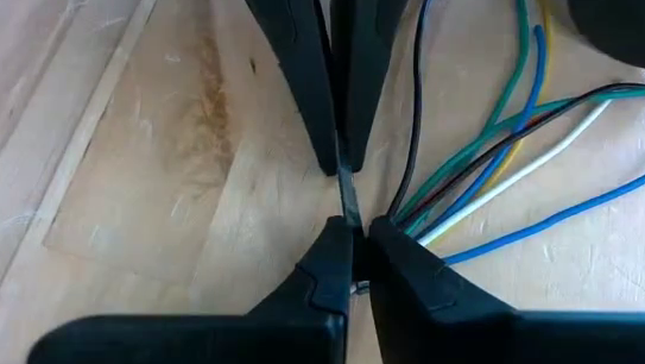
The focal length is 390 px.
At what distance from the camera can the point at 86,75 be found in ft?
0.400

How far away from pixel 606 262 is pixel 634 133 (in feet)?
0.141

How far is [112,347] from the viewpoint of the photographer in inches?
1.39

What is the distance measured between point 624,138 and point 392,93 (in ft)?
0.247

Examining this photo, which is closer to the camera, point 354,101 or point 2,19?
point 354,101

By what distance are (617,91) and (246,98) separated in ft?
0.396

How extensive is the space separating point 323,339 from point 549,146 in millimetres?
113

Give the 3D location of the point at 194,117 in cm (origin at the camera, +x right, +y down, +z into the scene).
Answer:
(-4.0, -2.0, 12.0)

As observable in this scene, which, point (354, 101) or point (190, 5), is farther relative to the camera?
point (190, 5)

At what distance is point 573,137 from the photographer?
0.392 feet

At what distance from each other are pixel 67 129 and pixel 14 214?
28 millimetres

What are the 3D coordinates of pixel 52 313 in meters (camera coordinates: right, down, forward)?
(-0.074, 0.036, 0.108)

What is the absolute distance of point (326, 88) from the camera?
0.324 feet

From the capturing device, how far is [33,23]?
0.411ft

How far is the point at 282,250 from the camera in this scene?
11.2 centimetres

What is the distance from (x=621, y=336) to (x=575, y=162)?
3.94 inches

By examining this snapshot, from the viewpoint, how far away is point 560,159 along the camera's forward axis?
0.118 meters

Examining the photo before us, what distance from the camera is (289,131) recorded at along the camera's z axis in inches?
4.69

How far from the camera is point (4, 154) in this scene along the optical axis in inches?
4.60

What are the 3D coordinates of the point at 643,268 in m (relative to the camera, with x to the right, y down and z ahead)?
(0.095, 0.026, 0.112)
